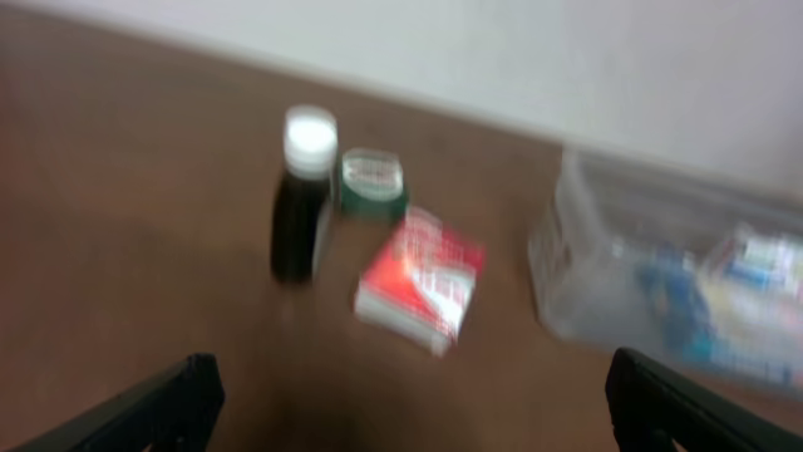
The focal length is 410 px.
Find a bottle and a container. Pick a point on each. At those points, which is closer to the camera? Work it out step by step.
Bottle: at (303, 207), depth ≈ 24.4 cm
Container: at (640, 219), depth ≈ 32.9 cm
Compare the depths: 24.4 < 32.9
Closer: bottle
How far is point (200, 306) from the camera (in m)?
0.258
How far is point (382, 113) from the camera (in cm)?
53.5
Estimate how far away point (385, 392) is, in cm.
24.6
